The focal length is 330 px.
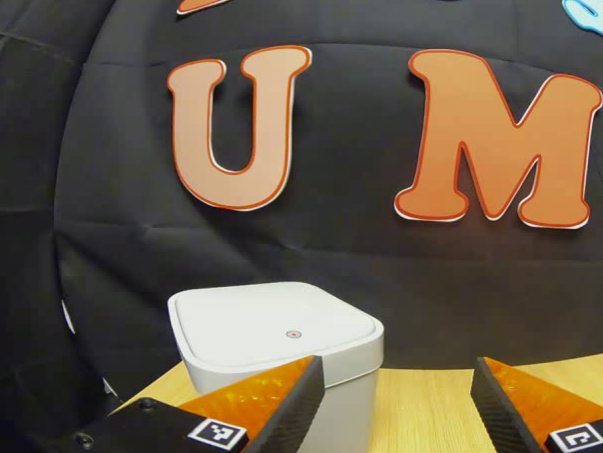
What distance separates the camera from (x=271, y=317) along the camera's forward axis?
37.4 centimetres

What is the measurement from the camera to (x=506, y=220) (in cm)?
50.1

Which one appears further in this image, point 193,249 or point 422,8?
point 193,249

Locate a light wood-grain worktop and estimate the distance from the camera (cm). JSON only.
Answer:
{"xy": [407, 424], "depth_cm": 47.6}

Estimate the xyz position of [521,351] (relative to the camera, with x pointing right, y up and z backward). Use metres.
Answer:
(0.487, -0.353, -0.567)

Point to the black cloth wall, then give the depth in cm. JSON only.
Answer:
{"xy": [378, 264], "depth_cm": 59.4}

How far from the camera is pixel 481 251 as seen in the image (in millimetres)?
531

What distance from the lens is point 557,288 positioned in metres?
0.505

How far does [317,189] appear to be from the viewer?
587 mm

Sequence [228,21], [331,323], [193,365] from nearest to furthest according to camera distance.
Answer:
[193,365] < [331,323] < [228,21]

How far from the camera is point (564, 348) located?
0.535 metres

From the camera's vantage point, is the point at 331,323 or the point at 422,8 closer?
the point at 331,323

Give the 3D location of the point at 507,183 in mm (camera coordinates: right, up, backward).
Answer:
(362, 86, -477)

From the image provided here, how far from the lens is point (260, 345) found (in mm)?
301

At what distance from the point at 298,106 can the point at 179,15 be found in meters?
0.491

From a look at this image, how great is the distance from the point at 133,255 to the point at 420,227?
67.0 centimetres

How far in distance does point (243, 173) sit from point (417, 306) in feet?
1.509

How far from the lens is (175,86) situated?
632 mm

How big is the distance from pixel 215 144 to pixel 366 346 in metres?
0.522
